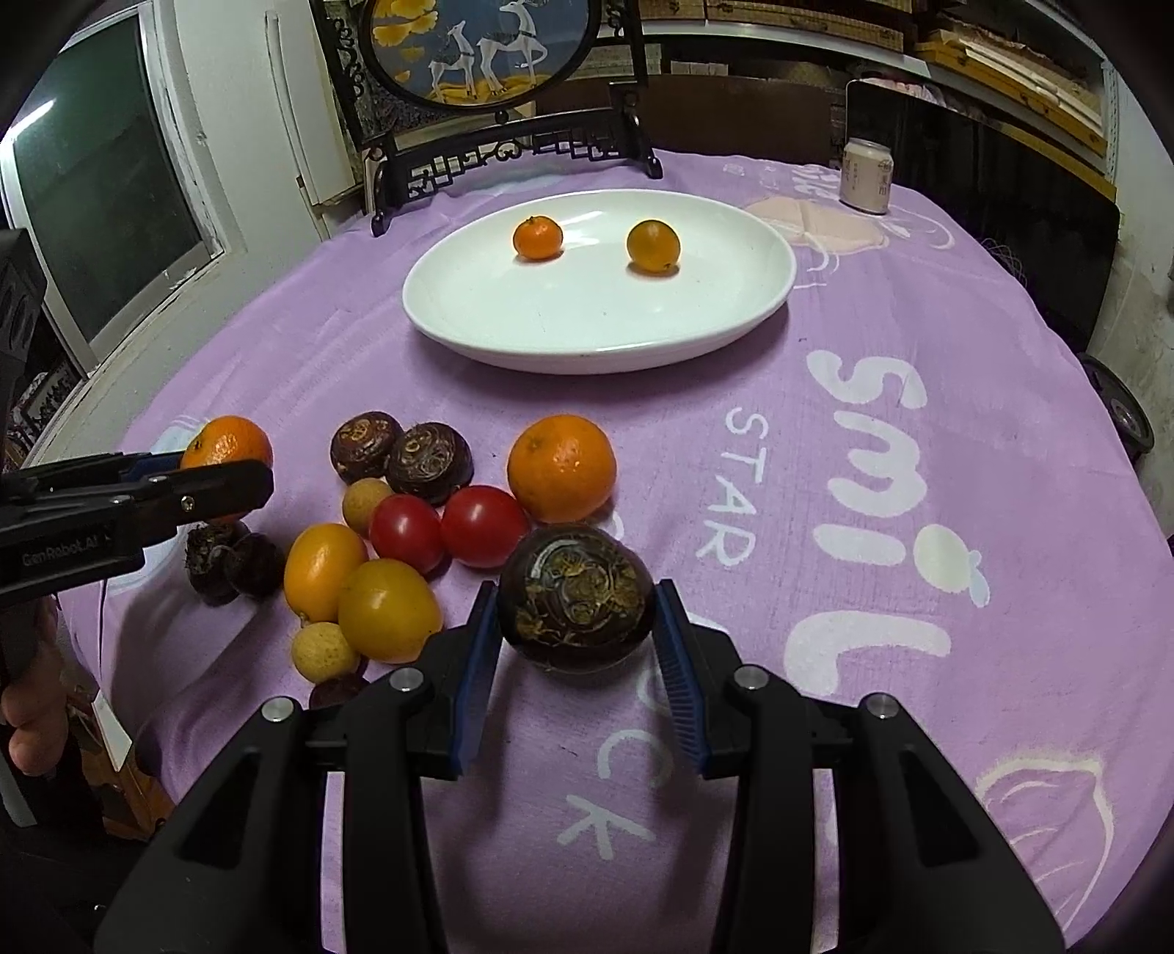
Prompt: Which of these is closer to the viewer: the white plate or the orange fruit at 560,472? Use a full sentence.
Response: Comparing the white plate with the orange fruit at 560,472, the nearer to the camera is the orange fruit.

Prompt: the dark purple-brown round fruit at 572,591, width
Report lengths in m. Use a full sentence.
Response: The breadth of the dark purple-brown round fruit at 572,591 is about 0.038 meters.

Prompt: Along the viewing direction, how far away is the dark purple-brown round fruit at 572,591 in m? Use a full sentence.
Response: The dark purple-brown round fruit at 572,591 is at a depth of 0.105 meters.

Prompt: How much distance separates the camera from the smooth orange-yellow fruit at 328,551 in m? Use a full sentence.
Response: The camera sees the smooth orange-yellow fruit at 328,551 at a depth of 0.145 meters.

